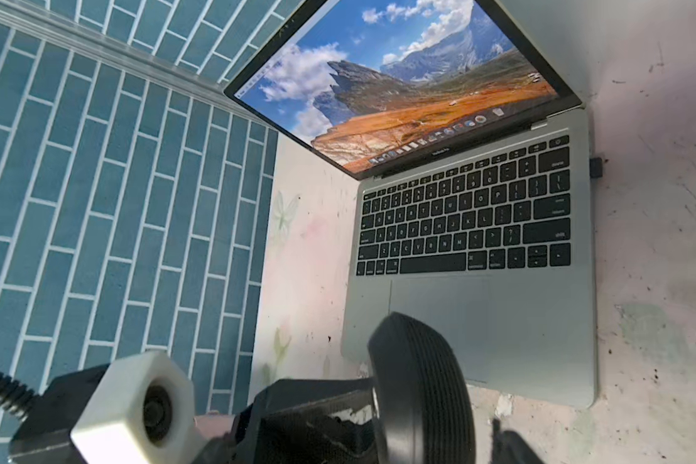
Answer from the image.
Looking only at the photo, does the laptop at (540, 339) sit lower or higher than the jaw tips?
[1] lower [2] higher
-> 2
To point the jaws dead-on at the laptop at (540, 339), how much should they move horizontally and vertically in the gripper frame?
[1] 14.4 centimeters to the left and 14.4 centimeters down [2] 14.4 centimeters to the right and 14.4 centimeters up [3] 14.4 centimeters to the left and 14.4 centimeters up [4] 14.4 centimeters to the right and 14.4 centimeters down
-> 4
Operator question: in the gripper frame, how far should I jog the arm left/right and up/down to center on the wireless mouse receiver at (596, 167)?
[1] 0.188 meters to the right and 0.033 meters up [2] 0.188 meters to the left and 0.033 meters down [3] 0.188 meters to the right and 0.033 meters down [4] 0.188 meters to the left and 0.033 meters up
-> 3
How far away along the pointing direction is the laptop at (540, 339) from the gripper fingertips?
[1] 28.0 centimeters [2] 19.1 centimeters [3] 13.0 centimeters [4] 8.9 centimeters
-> 2
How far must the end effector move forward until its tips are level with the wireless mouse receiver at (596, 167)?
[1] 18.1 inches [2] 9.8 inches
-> 2
